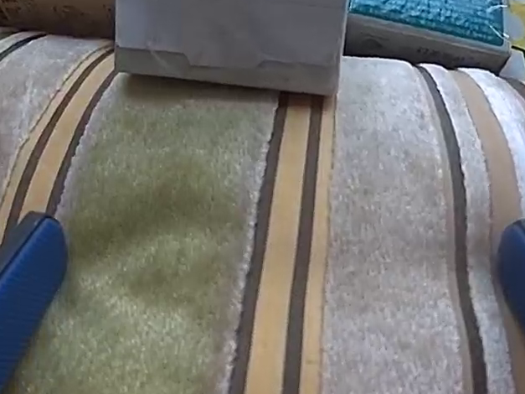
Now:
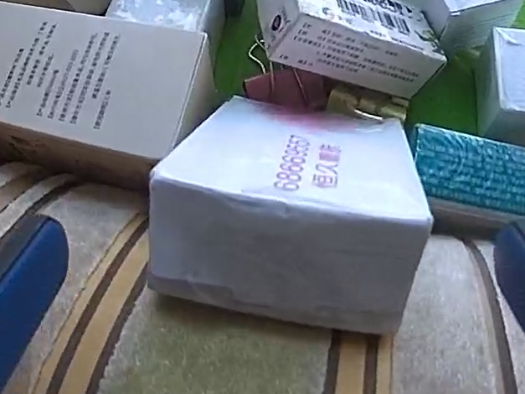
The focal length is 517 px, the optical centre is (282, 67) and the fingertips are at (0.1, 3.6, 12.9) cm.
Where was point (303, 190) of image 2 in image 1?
out of view
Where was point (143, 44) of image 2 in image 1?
out of view
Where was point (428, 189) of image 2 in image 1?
[365, 7]
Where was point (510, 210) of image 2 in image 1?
[445, 31]
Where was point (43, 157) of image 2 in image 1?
[24, 15]
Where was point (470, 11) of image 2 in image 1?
out of view
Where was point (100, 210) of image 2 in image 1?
[75, 42]
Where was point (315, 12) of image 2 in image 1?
out of view
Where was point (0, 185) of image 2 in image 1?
out of view
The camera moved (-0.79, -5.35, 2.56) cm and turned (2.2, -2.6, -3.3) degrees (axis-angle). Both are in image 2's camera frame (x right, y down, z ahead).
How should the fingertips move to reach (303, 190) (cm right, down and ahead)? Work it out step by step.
Match in image 1: out of view, so can't triangulate
Depth by eye ≈ 12.2 cm
Right of the camera = (x - centre x) · depth / focal length = (303 - 282) · 12.2 / 517 = 0.5 cm
Down from the camera = (y - centre y) · depth / focal length = (190 - 67) · 12.2 / 517 = 2.9 cm
Offset = (right, down, depth) - fingertips = (0.5, 2.9, 12.2) - (0.1, 3.6, 12.9) = (0.4, -0.7, -0.7) cm
Between the fingers? yes
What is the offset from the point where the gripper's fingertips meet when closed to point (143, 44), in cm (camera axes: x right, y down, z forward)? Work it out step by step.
Match in image 1: out of view, so can't triangulate
Depth by eye ≈ 17.5 cm
Right of the camera = (x - centre x) · depth / focal length = (143 - 282) · 17.5 / 517 = -4.7 cm
Down from the camera = (y - centre y) · depth / focal length = (44 - 67) · 17.5 / 517 = -0.8 cm
Offset = (right, down, depth) - fingertips = (-4.7, -0.8, 17.5) - (0.1, 3.6, 12.9) = (-4.8, -4.4, 4.6) cm
Between the fingers? no
